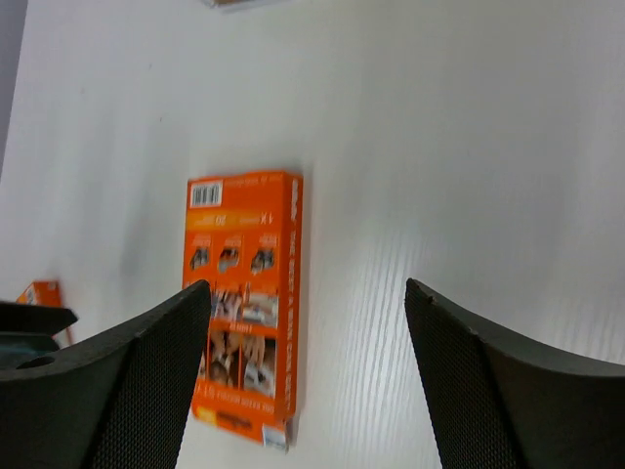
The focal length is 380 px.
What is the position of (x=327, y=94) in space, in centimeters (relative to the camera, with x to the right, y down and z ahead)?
(1.2, -10.3, 27.7)

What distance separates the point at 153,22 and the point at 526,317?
0.431 metres

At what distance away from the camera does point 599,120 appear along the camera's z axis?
19.1 cm

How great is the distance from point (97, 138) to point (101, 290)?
6.85 inches

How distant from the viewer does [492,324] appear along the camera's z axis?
0.097 meters

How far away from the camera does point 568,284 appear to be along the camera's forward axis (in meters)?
0.193

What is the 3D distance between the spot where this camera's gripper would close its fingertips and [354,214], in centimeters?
11.9

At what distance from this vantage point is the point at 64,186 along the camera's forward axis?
0.464 metres

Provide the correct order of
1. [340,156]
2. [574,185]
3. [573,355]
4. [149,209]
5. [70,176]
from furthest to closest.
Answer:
[70,176] > [149,209] > [340,156] > [574,185] > [573,355]

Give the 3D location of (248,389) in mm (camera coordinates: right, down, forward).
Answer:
(-43, 107, 264)

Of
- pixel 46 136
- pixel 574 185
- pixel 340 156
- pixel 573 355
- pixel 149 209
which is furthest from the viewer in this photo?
pixel 46 136

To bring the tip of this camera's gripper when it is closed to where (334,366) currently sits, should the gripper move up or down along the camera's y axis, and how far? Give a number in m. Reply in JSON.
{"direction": "down", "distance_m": 0.068}

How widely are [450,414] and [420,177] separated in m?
0.163

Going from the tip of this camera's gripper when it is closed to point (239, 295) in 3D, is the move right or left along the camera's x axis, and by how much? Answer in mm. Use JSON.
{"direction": "left", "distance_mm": 49}

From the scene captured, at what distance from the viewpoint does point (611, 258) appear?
0.185 meters

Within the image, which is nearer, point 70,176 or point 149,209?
point 149,209

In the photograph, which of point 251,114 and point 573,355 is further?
point 251,114

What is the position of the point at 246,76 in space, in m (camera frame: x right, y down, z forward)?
(-0.054, -0.133, 0.319)

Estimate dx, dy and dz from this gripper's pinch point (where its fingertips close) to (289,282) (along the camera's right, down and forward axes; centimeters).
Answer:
(-1.3, 1.2, 11.7)

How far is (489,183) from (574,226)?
4.7 centimetres

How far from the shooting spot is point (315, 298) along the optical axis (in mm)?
269

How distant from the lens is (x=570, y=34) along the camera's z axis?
20.1 centimetres

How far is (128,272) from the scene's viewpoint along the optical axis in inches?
15.11

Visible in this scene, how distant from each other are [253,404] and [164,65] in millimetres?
327

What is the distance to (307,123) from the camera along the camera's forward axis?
0.284m

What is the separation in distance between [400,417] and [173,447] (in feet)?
0.539

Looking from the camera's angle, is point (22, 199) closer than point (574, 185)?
No
